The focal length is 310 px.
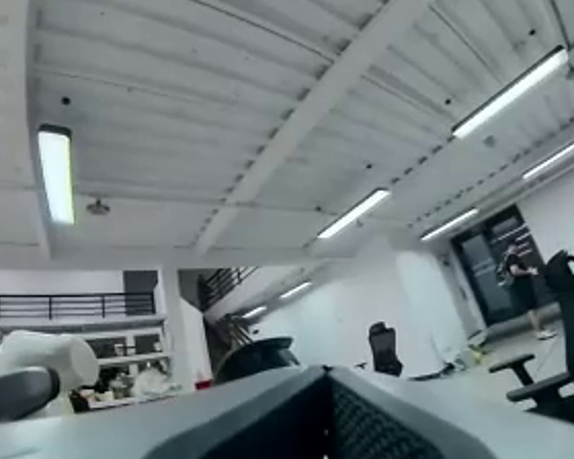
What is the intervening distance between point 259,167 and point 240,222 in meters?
1.285

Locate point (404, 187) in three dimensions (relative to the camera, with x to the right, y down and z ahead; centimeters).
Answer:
(156.4, -56.0, 387.6)

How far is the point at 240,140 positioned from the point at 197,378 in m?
4.120

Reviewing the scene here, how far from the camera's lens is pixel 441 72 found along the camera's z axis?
218.3 cm

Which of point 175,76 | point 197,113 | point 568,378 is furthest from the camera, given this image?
point 197,113

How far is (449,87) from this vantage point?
2351mm

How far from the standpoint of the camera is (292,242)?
16.514ft

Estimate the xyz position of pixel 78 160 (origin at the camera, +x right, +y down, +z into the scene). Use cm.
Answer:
(-170.9, -53.4, 230.4)

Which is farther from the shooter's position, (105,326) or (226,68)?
(105,326)

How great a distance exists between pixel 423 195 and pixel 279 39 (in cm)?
346.2

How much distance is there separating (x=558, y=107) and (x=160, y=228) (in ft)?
16.946

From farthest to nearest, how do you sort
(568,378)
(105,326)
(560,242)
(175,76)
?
(560,242) → (105,326) → (175,76) → (568,378)

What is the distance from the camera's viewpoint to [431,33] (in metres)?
1.806

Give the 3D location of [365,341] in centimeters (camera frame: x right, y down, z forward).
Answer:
(130.5, 192.2, 498.1)

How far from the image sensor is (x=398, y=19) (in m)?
1.539

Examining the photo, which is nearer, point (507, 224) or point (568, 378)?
point (568, 378)

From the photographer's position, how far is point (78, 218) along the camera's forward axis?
3022 mm

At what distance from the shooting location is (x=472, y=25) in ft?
5.693

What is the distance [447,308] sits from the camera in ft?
16.281

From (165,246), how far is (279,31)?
3235 millimetres

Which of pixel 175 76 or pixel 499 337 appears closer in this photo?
pixel 175 76

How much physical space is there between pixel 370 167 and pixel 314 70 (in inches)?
62.72

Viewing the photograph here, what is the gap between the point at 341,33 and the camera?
176.6cm
